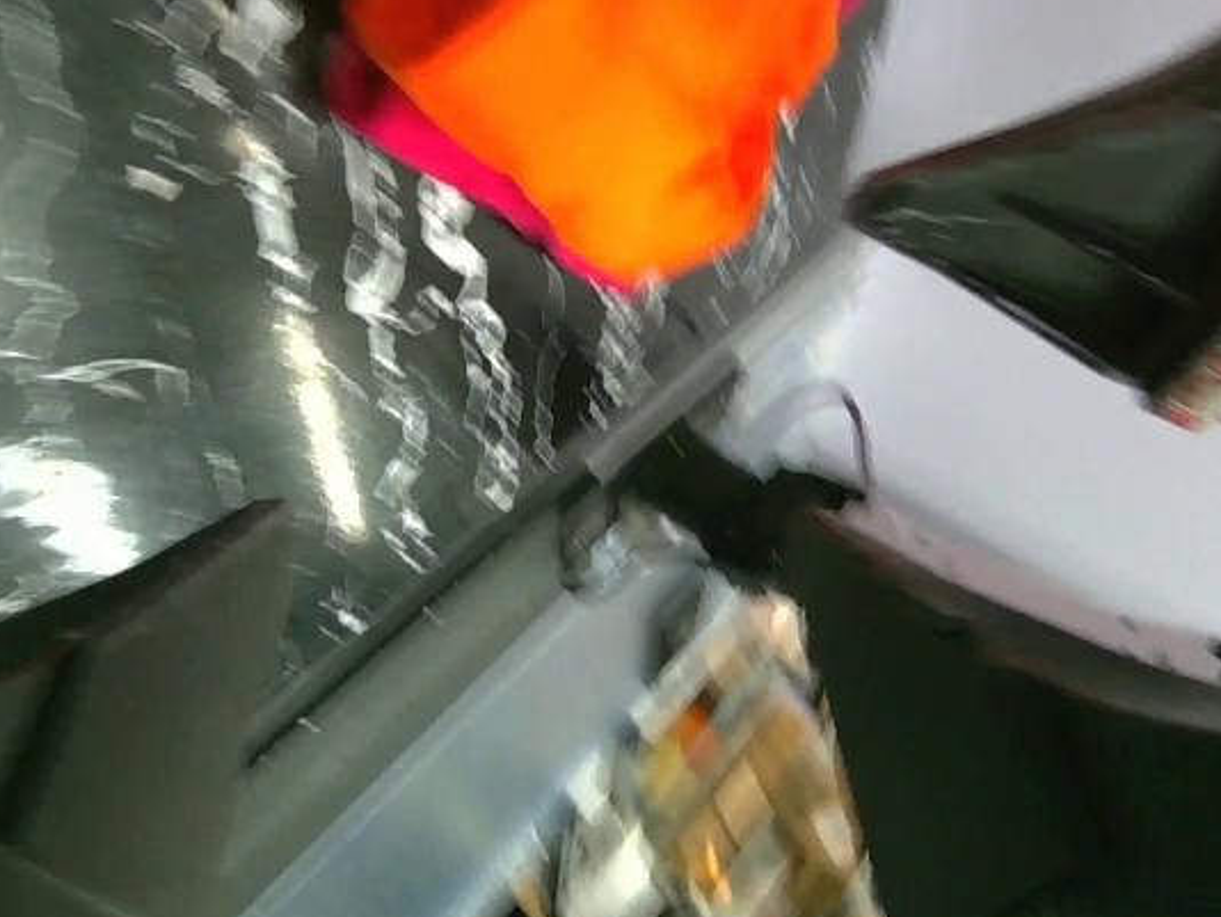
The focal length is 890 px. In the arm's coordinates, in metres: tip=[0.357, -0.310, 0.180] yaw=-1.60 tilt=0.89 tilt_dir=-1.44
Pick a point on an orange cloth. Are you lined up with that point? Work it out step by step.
Orange cloth: at (602, 19)
Going straight down, the gripper lands at: (54, 207)
Error right in the picture ≈ 0.128 m
Error up in the picture ≈ 0.030 m
Picture right, in the arm's axes = (cos(yaw), sin(yaw)) = (cos(-1.60), sin(-1.60)) = (-0.029, -1.000)
Picture up, in the arm's axes = (-sin(yaw), cos(yaw)) = (1.000, -0.029)
Move = error right × picture right + error up × picture up = 0.128 × (-0.029, -1.000) + 0.030 × (1.000, -0.029) = (0.026, -0.129) m
New position = tip + move = (0.357, -0.310) + (0.026, -0.129) = (0.383, -0.439) m
Distance to move = √(0.026² + (-0.129)²) = 0.132 m
Lined up (within 0.02 m)? 0.132 ≥ 0.02, so no
